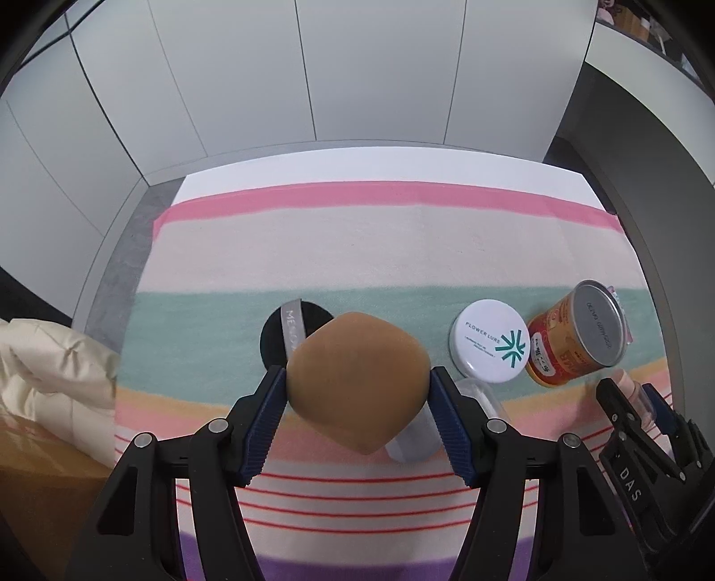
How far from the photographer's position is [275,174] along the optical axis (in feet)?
0.828

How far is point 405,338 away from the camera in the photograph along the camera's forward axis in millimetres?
121

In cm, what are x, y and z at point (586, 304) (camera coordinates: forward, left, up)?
(11.9, -13.4, -0.1)

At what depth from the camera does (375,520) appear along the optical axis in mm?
127

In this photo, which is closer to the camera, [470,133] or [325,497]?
[325,497]

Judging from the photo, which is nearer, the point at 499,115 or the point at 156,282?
the point at 156,282

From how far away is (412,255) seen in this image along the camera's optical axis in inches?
7.99

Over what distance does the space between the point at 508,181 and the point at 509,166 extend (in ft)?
0.101

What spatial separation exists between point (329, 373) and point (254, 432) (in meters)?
0.043

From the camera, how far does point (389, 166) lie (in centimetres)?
25.0

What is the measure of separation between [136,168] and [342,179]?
131.4 cm

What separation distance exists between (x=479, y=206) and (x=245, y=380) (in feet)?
0.789

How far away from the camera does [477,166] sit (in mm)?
252

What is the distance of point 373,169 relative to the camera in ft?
0.814

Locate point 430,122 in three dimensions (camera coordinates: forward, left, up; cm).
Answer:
(77.3, -25.5, 61.4)

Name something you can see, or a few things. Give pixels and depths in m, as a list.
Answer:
- can [576, 333]: 0.112 m
- lid [490, 342]: 0.156 m
- puff [355, 382]: 0.110 m

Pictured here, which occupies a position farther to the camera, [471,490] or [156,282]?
[156,282]

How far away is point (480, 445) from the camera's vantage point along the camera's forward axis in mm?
70
